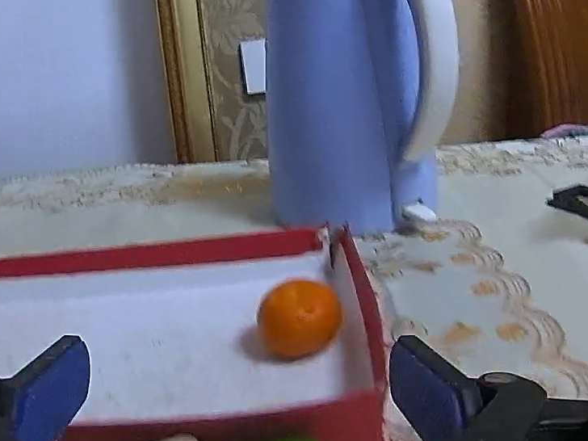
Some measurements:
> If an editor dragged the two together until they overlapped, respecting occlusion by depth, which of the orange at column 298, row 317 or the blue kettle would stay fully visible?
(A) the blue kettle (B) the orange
(B)
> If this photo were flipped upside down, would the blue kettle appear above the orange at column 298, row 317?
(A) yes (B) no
(B)
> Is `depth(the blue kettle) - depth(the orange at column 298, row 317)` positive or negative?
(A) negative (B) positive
(B)
